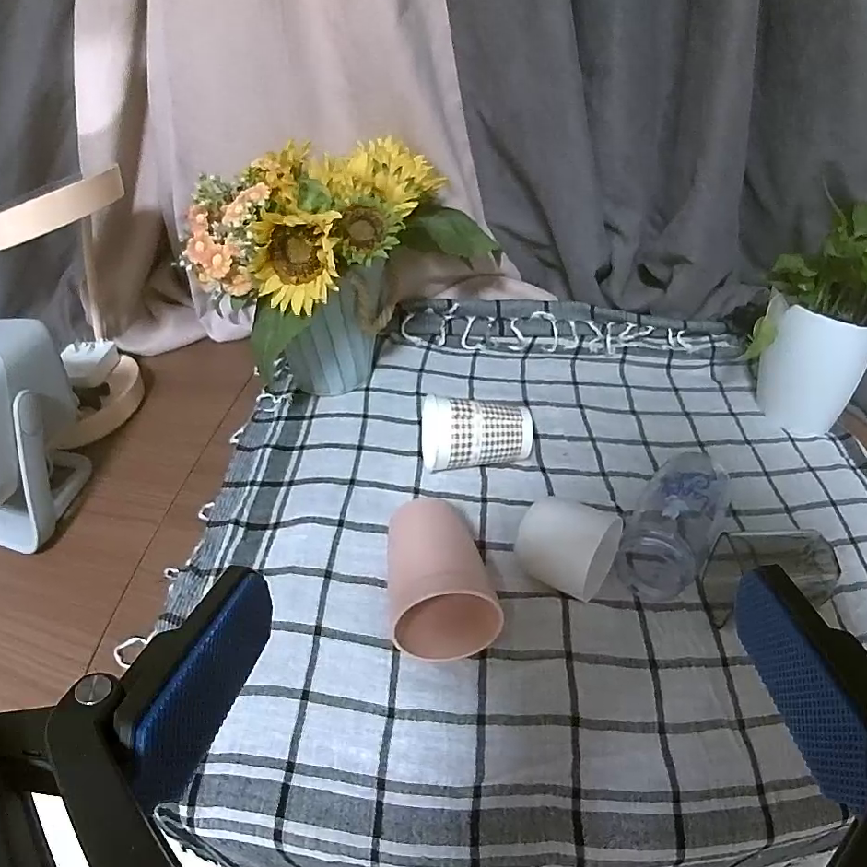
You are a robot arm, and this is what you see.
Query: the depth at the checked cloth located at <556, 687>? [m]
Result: The checked cloth located at <556, 687> sits about 0.345 m away.
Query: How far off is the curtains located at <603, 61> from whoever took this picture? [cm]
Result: Maybe 52.3 cm.
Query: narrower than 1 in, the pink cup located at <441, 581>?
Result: No
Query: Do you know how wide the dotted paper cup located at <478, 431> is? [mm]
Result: About 59 mm across.
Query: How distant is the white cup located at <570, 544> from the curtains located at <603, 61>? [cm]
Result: About 49.1 cm apart.
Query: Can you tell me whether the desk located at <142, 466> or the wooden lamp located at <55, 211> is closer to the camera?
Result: Looks like the wooden lamp.
